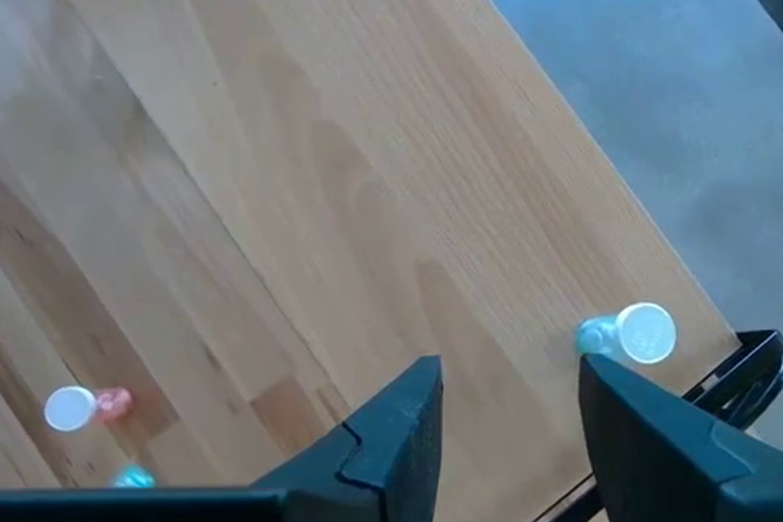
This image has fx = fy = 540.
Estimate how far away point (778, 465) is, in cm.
6.3
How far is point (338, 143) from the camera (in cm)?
28.5
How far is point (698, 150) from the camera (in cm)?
139.6
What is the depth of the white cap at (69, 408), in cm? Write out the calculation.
Actual size: about 3.2 cm
Edge pixels: (45, 408), (96, 408)
Apparent size = 96 - 45 = 51 px
Depth = focal length * actual size / apparent size = 540 * 3.2 / 51 = 33.9 cm
